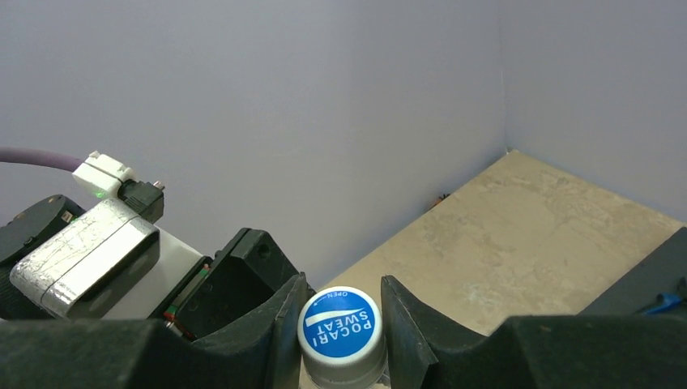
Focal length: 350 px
- distance from camera to the lilac wall located at 283,97? Measure in inches. Round it.
= 22
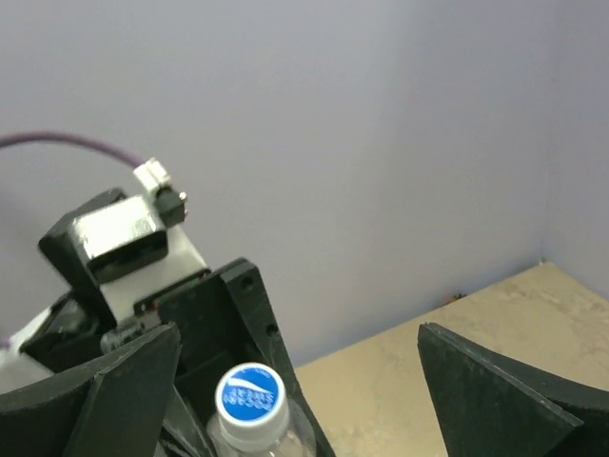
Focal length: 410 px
- distance from camera to the cap located at 250,395? Measure in inches. Round it.
= 7
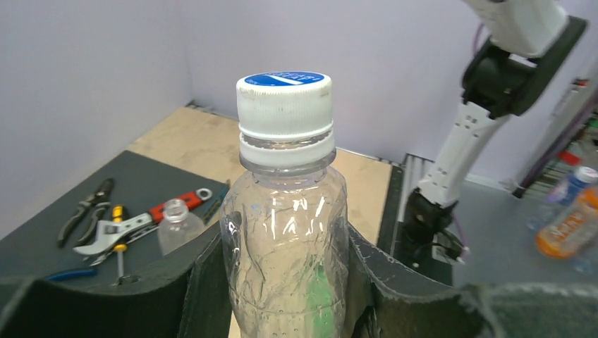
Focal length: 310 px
- distance from camera to the spot at pixel 50,108? Measure in inches. Round it.
= 23
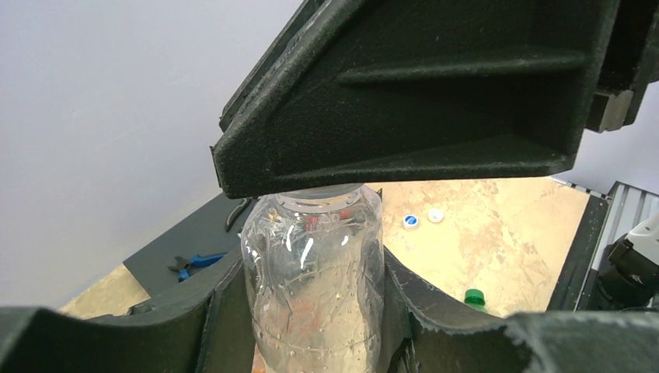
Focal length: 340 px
- distance from camera to the spot at pixel 609,212? Measure in inches. Round it.
= 27
